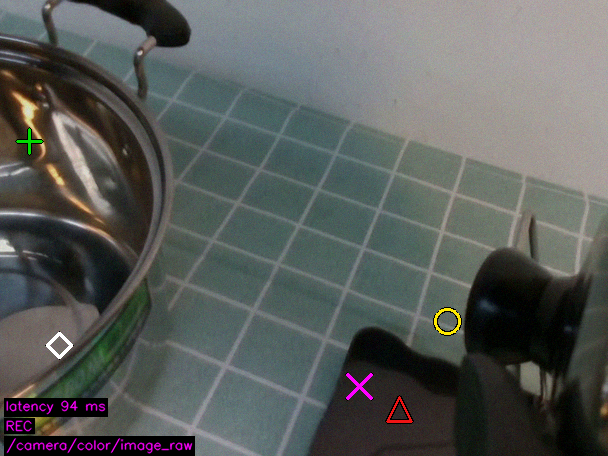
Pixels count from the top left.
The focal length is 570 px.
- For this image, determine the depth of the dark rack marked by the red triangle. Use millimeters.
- Around 374 mm.
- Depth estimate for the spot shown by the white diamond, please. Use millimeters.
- Around 365 mm.
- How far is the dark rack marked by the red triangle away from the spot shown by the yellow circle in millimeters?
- Around 77 mm.
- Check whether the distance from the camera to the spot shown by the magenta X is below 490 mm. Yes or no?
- Yes.
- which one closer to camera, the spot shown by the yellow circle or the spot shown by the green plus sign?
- The spot shown by the green plus sign.
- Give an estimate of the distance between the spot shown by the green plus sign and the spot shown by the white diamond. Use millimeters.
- Around 129 mm.
